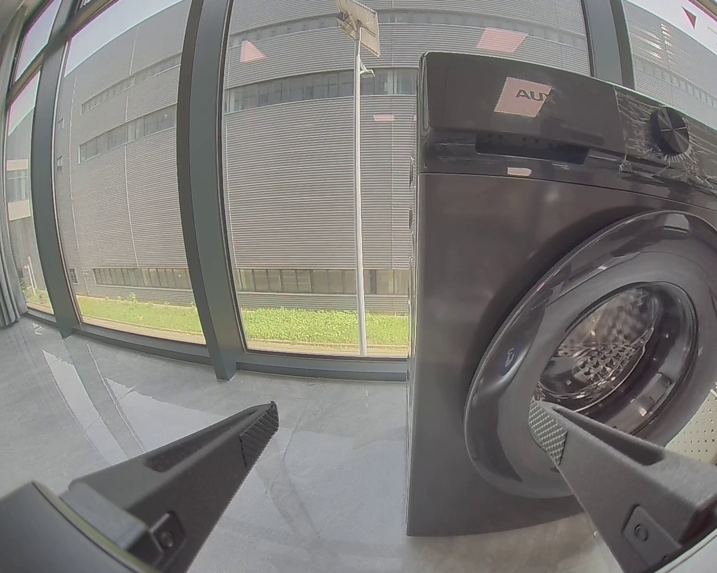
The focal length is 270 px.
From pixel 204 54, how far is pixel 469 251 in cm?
111.7

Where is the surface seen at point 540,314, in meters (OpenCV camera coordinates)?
(0.174, 0.029, 0.222)

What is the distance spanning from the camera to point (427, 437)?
330 mm

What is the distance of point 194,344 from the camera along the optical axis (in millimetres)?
1232

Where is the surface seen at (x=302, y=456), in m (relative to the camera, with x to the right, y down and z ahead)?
(-0.175, 0.495, 0.715)

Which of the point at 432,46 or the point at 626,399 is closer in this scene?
the point at 626,399

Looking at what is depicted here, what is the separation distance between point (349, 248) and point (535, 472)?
0.827 meters

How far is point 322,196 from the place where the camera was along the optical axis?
0.908 meters

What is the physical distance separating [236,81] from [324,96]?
0.369 meters

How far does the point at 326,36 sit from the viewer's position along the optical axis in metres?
0.714

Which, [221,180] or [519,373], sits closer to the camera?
[519,373]

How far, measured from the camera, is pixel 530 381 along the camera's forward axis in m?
0.258

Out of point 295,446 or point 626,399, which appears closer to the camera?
point 626,399

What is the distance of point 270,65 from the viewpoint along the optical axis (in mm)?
777

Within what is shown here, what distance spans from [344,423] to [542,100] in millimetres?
930

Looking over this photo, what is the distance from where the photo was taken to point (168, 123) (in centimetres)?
89.0

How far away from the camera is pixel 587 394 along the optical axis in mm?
351
